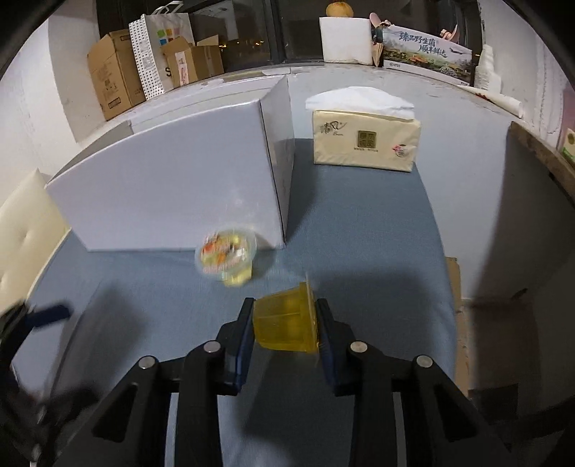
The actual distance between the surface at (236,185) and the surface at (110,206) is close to 5.2 inches.
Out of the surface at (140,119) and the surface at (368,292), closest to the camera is the surface at (368,292).
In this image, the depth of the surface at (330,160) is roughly 10.4 inches.
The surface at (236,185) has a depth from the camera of 5.5 inches.
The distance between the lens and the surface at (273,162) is 5.3 inches.
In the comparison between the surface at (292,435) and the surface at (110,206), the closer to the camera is the surface at (292,435).
